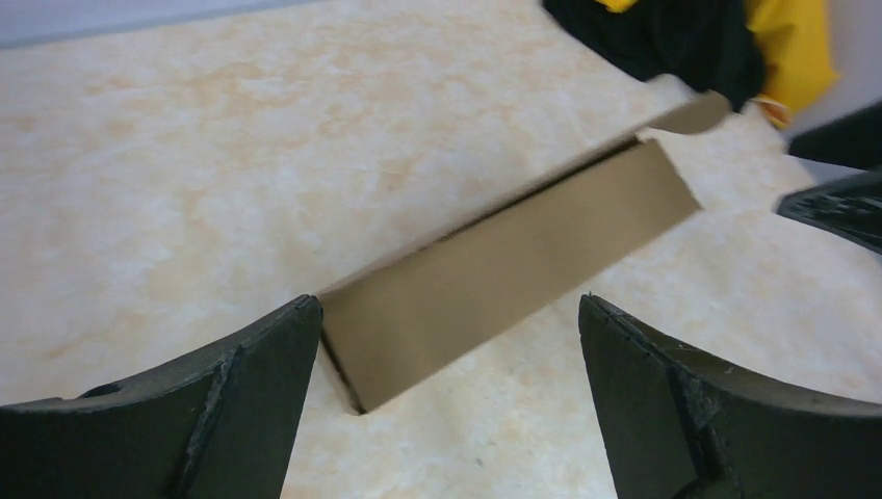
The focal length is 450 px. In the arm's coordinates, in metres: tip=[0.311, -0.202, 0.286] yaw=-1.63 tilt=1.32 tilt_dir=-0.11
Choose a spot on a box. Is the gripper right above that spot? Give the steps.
Box: pixel (436, 298)
Spot straight below the gripper: (414, 360)
Gap right in the image ≈ 0.009 m
Gap up in the image ≈ 0.033 m
Image right, in the arm's axes = (cos(yaw), sin(yaw)) = (cos(-1.63), sin(-1.63)) = (-0.059, -0.998)
Image up, in the arm's axes = (-sin(yaw), cos(yaw)) = (0.998, -0.059)
Move = gap right · image right + gap up · image up = 0.009 · (-0.059, -0.998) + 0.033 · (0.998, -0.059) = (0.032, -0.011) m
Target = tip + move = (0.311, -0.202) + (0.032, -0.011) = (0.343, -0.213) m
Length of the move = √(0.032² + (-0.011)²) = 0.034 m
Lined up (within 0.02 m)? 0.034 ≥ 0.02, so no
